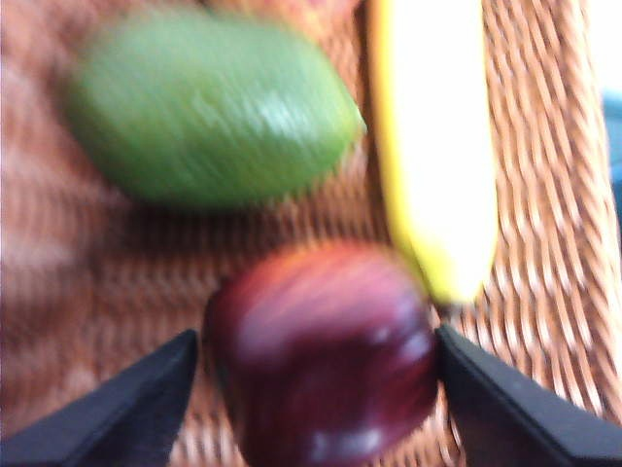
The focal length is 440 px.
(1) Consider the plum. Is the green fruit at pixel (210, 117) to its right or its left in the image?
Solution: Left.
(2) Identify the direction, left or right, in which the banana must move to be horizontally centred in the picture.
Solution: Left.
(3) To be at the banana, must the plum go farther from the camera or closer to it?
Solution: Farther.
